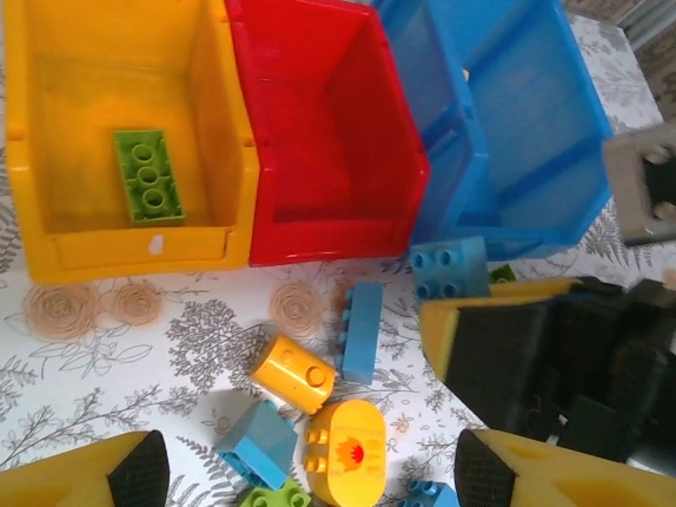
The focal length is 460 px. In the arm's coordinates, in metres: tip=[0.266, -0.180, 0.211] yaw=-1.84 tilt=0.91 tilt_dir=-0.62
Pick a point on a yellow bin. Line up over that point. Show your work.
Yellow bin: at (40, 247)
Going straight down, the gripper lands at: (172, 464)
Offset right in the picture: about -0.082 m
Offset up in the picture: about 0.101 m
Picture right, in the arm's axes = (cos(yaw), sin(yaw)) = (cos(-1.84), sin(-1.84)) = (-0.266, -0.964)
Picture up, in the arm's axes = (-sin(yaw), cos(yaw)) = (0.964, -0.266)
Move = offset right * picture right + offset up * picture up = -0.082 * (-0.266, -0.964) + 0.101 * (0.964, -0.266) = (0.119, 0.052) m
New position = tip + move = (0.266, -0.180) + (0.119, 0.052) = (0.385, -0.128) m
Length of the move = sqrt(0.119^2 + 0.052^2) = 0.130 m
Lined up already (within 0.02 m)? 0.130 >= 0.02, so no
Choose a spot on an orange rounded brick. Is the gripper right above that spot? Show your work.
Orange rounded brick: at (348, 454)
Going straight down, the gripper lands at: (172, 464)
Offset right in the picture: about 0.096 m
Offset up in the picture: about 0.005 m
Picture right, in the arm's axes = (cos(yaw), sin(yaw)) = (cos(-1.84), sin(-1.84)) = (-0.266, -0.964)
Picture up, in the arm's axes = (-sin(yaw), cos(yaw)) = (0.964, -0.266)
Move = offset right * picture right + offset up * picture up = 0.096 * (-0.266, -0.964) + 0.005 * (0.964, -0.266) = (-0.021, -0.094) m
New position = tip + move = (0.266, -0.180) + (-0.021, -0.094) = (0.245, -0.274) m
Length of the move = sqrt((-0.021)^2 + (-0.094)^2) = 0.096 m
Lined up (within 0.02 m)? 0.096 >= 0.02, so no
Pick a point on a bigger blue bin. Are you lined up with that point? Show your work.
Bigger blue bin: at (511, 153)
Going straight down, the gripper lands at: (172, 464)
Offset right in the picture: about 0.274 m
Offset up in the picture: about 0.263 m
Picture right, in the arm's axes = (cos(yaw), sin(yaw)) = (cos(-1.84), sin(-1.84)) = (-0.266, -0.964)
Picture up, in the arm's axes = (-sin(yaw), cos(yaw)) = (0.964, -0.266)
Move = offset right * picture right + offset up * picture up = 0.274 * (-0.266, -0.964) + 0.263 * (0.964, -0.266) = (0.181, -0.334) m
New position = tip + move = (0.266, -0.180) + (0.181, -0.334) = (0.447, -0.514) m
Length of the move = sqrt(0.181^2 + (-0.334)^2) = 0.380 m
Lined up (within 0.02 m)? 0.380 >= 0.02, so no
